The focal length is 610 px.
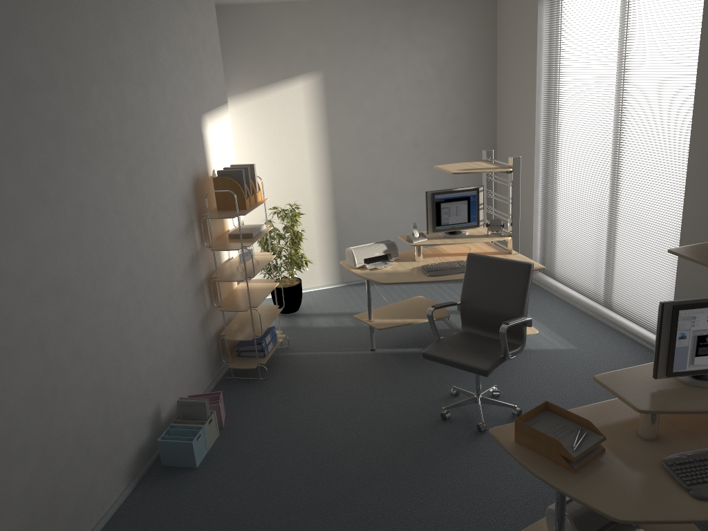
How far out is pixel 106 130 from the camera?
3.59 m

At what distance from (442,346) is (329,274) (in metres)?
2.94

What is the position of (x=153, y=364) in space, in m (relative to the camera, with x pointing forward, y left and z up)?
(4.08, 1.34, -0.66)

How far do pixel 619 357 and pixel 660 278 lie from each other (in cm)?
70

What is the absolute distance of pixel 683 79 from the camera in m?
4.37

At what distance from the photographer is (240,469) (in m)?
3.90

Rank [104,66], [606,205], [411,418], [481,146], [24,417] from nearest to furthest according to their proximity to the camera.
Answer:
[24,417] < [104,66] < [411,418] < [606,205] < [481,146]

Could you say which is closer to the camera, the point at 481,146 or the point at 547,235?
the point at 547,235

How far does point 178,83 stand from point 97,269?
1653 millimetres

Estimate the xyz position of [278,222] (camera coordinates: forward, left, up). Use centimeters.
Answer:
(656, 80, 46)

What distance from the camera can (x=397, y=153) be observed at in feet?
22.0

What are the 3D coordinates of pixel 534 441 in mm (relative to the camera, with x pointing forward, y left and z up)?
(2671, -784, -766)

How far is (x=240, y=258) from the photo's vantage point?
4925 millimetres

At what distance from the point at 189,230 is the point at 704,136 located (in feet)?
12.1

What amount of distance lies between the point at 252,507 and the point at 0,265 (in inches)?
74.6

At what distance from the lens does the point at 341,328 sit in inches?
230

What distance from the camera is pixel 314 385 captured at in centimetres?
485

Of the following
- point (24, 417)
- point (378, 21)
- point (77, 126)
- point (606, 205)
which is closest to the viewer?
point (24, 417)

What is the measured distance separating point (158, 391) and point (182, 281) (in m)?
0.81

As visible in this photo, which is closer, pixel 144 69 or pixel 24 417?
pixel 24 417

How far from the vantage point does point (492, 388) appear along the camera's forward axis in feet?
14.6

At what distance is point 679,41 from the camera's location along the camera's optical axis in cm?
434

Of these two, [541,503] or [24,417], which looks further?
[541,503]
